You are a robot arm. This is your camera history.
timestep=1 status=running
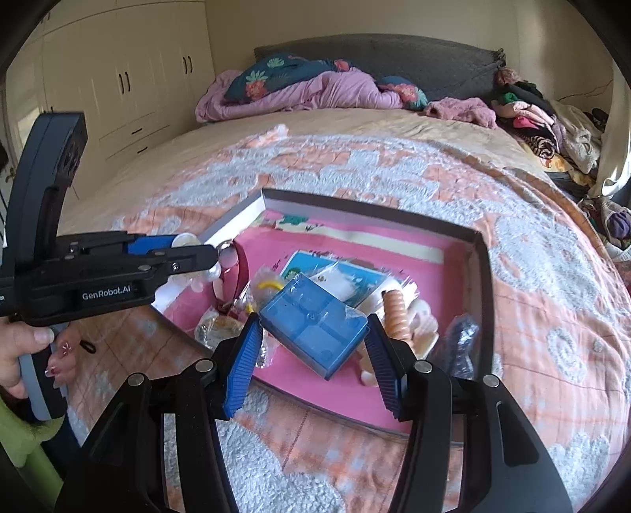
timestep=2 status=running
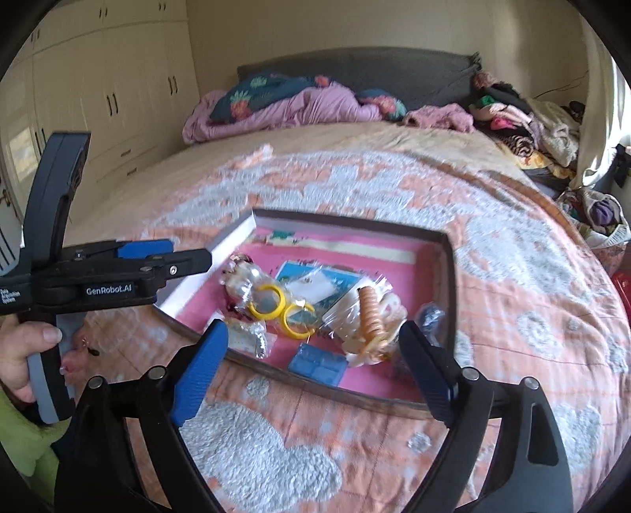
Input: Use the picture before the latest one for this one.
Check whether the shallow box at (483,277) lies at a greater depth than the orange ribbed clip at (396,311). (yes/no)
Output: yes
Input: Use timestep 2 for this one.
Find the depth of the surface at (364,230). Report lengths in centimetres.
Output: The z-distance from the camera to the surface at (364,230) is 33.0 centimetres.
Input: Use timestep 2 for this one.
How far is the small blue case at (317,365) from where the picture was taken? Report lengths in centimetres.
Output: Measured from the camera, the small blue case at (317,365) is 18.1 centimetres away.
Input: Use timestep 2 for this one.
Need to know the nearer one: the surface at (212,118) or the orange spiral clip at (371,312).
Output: Between the surface at (212,118) and the orange spiral clip at (371,312), the one more in the foreground is the orange spiral clip at (371,312).
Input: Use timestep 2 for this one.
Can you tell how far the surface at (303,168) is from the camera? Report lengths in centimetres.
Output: The surface at (303,168) is at a depth of 62.2 centimetres.
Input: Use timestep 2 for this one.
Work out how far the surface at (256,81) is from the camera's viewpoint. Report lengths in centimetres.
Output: The surface at (256,81) is at a depth of 123.6 centimetres.
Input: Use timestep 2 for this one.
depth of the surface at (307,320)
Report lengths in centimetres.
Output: The camera depth at the surface at (307,320) is 23.0 centimetres.
